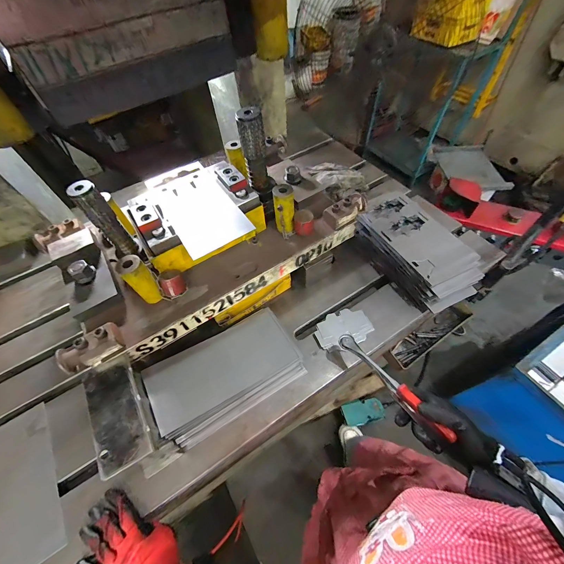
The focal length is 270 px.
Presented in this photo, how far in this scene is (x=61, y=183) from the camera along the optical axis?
1589 mm

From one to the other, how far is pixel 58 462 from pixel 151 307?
0.325 meters

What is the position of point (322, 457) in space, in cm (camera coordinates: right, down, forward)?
(18.4, 78.7, 118.9)

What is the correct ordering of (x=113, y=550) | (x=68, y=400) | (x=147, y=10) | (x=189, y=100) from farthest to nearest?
(x=189, y=100) > (x=68, y=400) > (x=113, y=550) > (x=147, y=10)

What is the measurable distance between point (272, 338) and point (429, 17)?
2458 millimetres

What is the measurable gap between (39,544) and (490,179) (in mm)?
2793

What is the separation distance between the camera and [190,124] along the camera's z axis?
6.596 ft

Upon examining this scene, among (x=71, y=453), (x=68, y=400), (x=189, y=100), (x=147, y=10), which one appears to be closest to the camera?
(x=147, y=10)

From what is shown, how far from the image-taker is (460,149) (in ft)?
6.608

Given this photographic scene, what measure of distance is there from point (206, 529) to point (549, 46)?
3400mm

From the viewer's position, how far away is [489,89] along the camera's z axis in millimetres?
2060

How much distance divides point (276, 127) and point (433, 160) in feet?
6.244

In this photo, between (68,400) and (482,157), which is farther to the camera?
(482,157)

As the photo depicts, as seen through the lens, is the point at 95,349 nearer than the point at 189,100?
Yes

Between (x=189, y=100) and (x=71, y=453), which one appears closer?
(x=71, y=453)

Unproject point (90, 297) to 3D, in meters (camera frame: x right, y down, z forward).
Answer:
(-0.354, 0.029, 0.497)

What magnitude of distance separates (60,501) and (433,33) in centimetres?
288.2

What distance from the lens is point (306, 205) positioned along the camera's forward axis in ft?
1.944

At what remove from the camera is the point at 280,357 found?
0.539 m

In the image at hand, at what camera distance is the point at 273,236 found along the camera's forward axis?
1.889ft

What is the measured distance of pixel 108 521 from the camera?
1.368 feet

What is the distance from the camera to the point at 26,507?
0.446 meters

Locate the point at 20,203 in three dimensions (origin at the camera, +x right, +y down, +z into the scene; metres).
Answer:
(-0.709, -0.212, 0.733)
